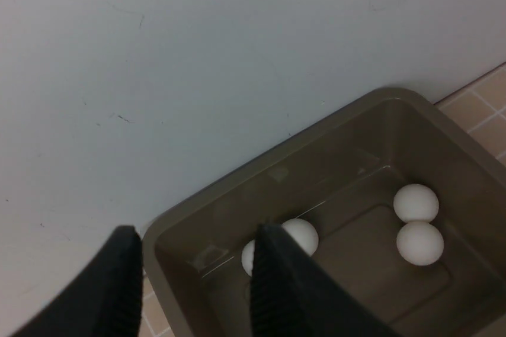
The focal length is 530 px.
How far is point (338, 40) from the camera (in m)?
0.455
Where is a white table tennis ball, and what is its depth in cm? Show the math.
Position in the image: (420, 238)
Endpoints: (420, 221), (420, 265)
Apparent size = 265 − 221 = 44 px
Physical size ≈ 4.0 cm
Distance = focal length × physical size / apparent size = 530 × 4.0 / 44 = 48.2 cm
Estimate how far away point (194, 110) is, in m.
0.430
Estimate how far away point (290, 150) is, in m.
0.511
